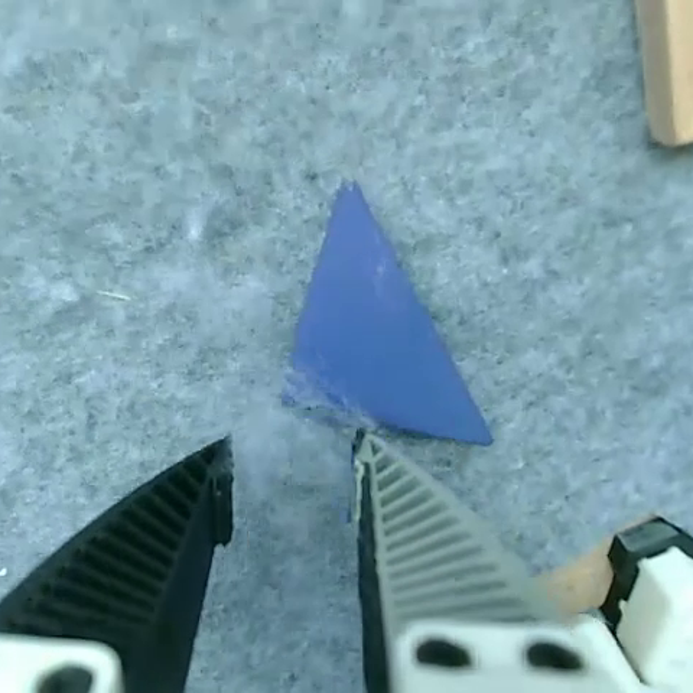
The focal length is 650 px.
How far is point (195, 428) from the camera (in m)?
0.142
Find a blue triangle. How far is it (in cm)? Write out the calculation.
Pixel: (374, 338)
Edge pixels: (287, 381), (427, 309)
Apparent size = √((427 - 287)² + (381 - 309)²) = 157 px
Real size ≈ 3.3 cm
Depth = focal length · real size / apparent size = 650 · 3.3 / 157 = 13.7 cm
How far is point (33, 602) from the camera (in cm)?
8.4
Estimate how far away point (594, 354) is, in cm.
14.0
